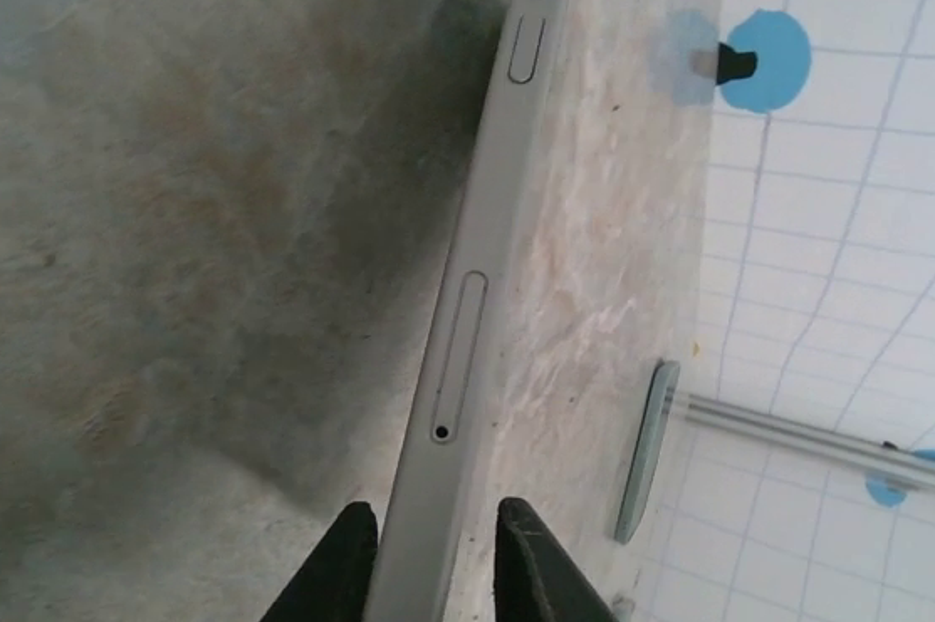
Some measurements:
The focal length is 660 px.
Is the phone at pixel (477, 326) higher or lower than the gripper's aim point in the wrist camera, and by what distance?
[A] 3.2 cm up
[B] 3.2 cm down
[A]
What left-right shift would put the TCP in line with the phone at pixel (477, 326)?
0.5 cm right
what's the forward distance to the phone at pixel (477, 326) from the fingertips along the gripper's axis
0.6 cm
